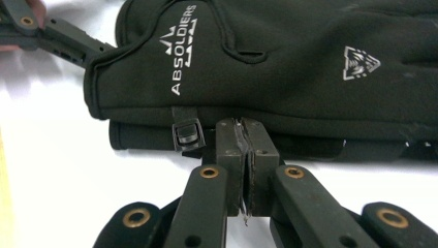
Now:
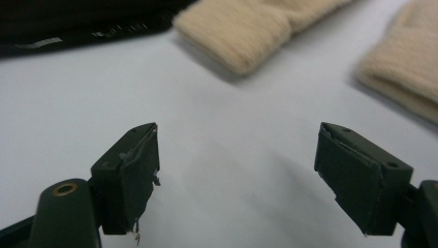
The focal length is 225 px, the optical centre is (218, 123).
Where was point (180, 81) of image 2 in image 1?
out of view
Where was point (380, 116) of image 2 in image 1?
out of view
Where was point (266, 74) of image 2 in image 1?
out of view
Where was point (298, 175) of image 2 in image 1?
out of view
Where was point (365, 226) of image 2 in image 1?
on the gripper
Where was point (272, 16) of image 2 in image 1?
out of view
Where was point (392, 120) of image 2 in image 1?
out of view
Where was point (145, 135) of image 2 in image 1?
on the gripper
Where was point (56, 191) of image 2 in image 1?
on the gripper
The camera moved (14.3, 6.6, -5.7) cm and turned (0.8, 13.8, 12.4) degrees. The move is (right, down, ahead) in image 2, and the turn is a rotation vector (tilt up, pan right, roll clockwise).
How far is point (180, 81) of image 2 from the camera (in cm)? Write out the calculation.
Same point in image 1: out of view, so can't triangulate
Estimated depth ≈ 15.4 cm
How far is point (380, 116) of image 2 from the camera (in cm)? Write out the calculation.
Same point in image 1: out of view, so can't triangulate
Estimated depth ≈ 13.5 cm
